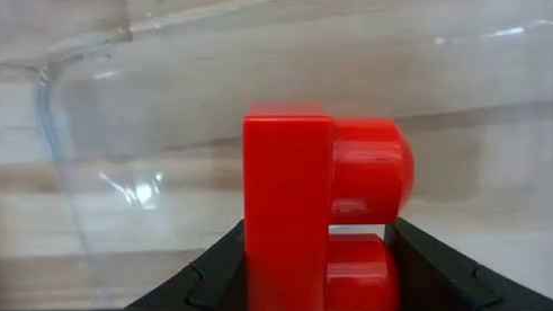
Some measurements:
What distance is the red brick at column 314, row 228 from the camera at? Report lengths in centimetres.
7.8
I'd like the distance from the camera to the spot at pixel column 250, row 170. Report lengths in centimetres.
7.6
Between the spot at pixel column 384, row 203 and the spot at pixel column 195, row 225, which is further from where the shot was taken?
spot at pixel column 195, row 225
